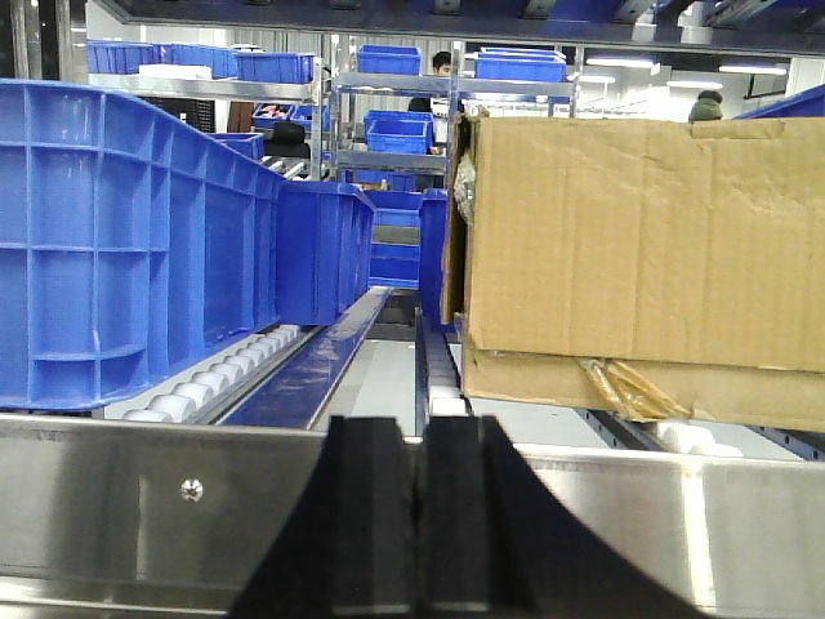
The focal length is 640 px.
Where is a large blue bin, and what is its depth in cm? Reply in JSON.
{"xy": [130, 252], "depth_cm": 34.2}
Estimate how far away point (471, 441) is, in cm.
10.4
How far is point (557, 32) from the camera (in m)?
1.076
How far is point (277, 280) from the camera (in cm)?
73.2
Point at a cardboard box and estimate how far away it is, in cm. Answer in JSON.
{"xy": [646, 254], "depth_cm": 41.0}
